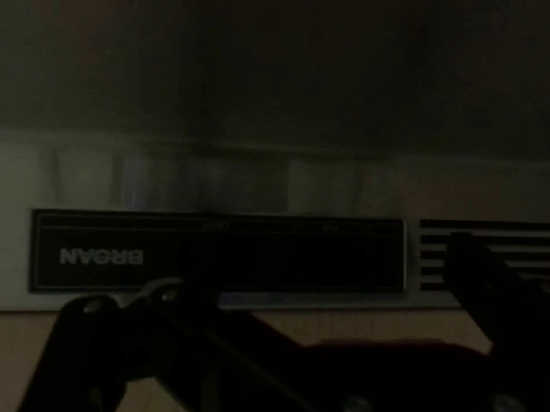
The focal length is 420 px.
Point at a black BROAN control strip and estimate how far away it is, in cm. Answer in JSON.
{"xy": [101, 250], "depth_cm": 15.6}
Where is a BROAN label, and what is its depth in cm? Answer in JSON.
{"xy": [73, 256], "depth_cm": 15.5}
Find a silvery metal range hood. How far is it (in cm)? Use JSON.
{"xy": [406, 110], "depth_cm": 14.9}
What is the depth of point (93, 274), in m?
0.156
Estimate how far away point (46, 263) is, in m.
0.153
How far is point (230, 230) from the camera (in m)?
0.163
